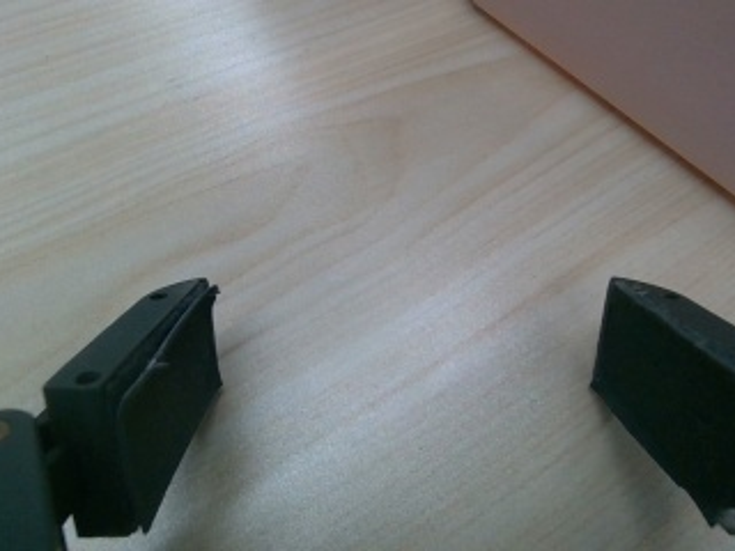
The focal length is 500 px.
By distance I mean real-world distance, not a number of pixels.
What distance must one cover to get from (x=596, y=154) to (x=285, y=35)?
10.0 centimetres

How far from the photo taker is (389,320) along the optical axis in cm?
11.1

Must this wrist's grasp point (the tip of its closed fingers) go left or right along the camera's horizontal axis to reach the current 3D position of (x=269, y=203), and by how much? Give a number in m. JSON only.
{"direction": "left", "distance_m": 0.032}

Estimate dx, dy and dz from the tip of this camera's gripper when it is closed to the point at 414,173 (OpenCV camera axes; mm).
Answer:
(5, -34, 18)

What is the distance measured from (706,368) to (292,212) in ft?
0.297

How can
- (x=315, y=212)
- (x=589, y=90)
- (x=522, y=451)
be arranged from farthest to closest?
(x=589, y=90), (x=315, y=212), (x=522, y=451)

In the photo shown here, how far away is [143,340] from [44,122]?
104mm

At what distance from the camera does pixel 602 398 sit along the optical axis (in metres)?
0.102

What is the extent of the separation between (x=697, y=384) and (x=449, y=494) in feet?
0.156

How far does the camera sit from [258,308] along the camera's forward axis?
0.366 feet

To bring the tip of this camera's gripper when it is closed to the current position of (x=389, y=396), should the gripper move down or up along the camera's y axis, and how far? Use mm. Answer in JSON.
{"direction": "down", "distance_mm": 17}

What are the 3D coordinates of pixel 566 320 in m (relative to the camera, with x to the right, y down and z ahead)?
(0.045, 0.010, 0.112)

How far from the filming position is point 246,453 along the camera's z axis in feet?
0.317

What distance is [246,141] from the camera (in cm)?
13.5

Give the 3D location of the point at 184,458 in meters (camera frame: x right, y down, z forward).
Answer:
(-0.036, 0.036, 0.097)

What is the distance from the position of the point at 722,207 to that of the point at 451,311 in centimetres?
7.9

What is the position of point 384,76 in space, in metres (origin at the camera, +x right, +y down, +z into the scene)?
(0.005, -0.059, 0.149)

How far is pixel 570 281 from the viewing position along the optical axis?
4.62 inches

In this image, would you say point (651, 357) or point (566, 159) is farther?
point (566, 159)

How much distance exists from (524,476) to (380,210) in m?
0.068

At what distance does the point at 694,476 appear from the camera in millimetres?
69

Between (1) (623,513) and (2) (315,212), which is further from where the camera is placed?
(2) (315,212)

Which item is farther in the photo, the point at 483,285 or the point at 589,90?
the point at 589,90

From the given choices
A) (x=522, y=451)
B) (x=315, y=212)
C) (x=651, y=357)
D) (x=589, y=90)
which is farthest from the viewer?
(x=589, y=90)

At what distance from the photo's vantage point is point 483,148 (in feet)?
0.448

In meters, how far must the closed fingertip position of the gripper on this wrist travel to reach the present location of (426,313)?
0.006

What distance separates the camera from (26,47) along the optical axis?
152 millimetres
